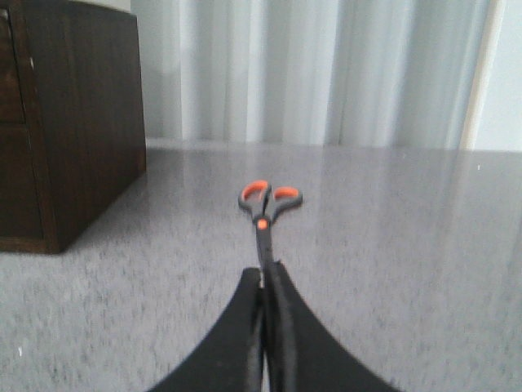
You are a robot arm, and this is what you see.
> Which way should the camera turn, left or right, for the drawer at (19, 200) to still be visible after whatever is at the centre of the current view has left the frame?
left
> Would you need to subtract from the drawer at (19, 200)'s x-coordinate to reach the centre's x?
no
